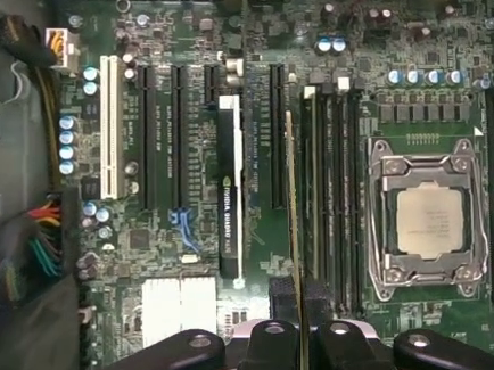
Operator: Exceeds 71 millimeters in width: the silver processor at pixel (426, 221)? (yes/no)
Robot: no
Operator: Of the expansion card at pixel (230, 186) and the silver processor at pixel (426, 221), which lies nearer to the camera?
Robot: Comparing the expansion card at pixel (230, 186) with the silver processor at pixel (426, 221), the nearer to the camera is the expansion card.
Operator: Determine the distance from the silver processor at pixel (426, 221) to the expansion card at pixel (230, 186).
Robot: distance from the silver processor at pixel (426, 221) to the expansion card at pixel (230, 186) is roughly 14.1 centimeters
